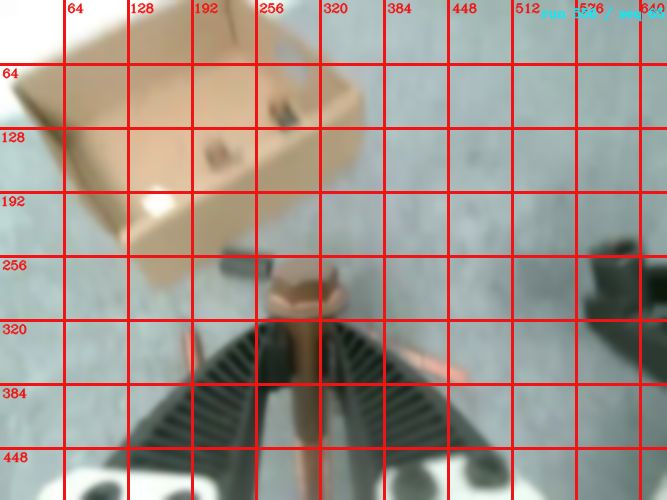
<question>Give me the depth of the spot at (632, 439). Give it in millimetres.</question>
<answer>Approx. 276 mm.</answer>
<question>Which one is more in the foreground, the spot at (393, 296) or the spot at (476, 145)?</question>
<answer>The spot at (393, 296).</answer>
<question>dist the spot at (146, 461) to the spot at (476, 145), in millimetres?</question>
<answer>Approx. 367 mm.</answer>
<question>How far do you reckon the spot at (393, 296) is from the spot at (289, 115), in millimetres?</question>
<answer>Approx. 181 mm.</answer>
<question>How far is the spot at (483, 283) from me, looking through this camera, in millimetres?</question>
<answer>Approx. 330 mm.</answer>
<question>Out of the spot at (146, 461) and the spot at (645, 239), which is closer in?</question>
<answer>The spot at (146, 461).</answer>
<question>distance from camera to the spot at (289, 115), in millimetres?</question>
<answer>Approx. 398 mm.</answer>
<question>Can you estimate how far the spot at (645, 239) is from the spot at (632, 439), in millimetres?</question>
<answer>Approx. 147 mm.</answer>
